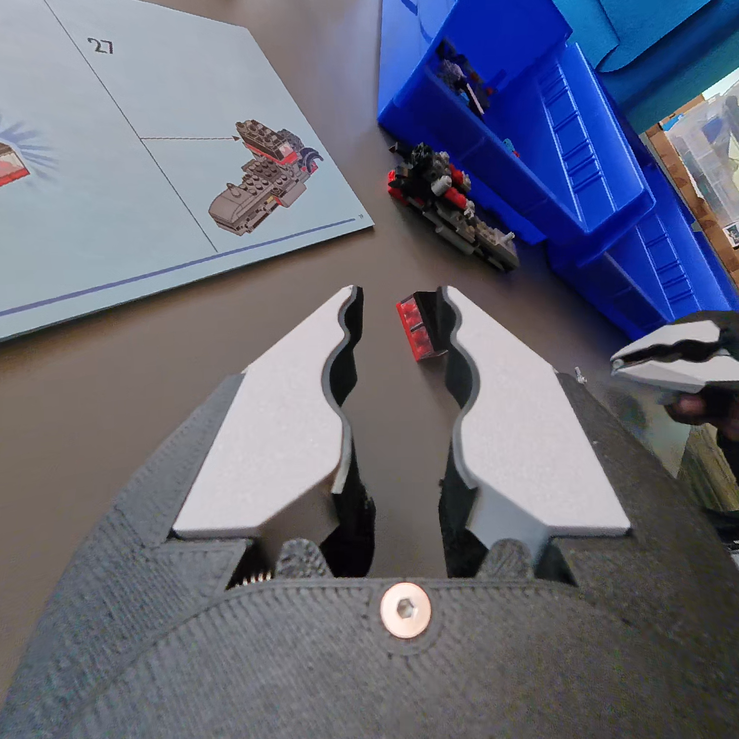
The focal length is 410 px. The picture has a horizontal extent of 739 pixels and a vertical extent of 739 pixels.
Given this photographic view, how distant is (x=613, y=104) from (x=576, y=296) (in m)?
0.277

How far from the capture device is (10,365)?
110mm

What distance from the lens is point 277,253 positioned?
0.173 m

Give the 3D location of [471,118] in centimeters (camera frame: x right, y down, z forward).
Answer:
(6.7, -16.3, 24.5)

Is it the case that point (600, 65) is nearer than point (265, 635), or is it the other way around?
point (265, 635)

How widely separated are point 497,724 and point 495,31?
579mm

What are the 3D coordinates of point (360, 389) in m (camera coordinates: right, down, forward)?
(-0.003, 0.007, 0.179)

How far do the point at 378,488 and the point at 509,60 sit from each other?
527mm

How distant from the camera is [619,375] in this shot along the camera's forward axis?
1.096 ft

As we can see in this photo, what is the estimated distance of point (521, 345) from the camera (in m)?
0.101

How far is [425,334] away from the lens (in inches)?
7.98

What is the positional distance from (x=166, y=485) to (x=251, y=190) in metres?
0.143

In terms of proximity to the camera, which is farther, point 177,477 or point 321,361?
point 321,361

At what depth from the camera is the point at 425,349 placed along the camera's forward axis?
0.667 feet

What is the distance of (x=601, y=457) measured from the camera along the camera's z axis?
72 mm

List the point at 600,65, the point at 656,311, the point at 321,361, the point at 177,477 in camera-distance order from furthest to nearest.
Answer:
the point at 600,65
the point at 656,311
the point at 321,361
the point at 177,477

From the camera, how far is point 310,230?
0.190 meters
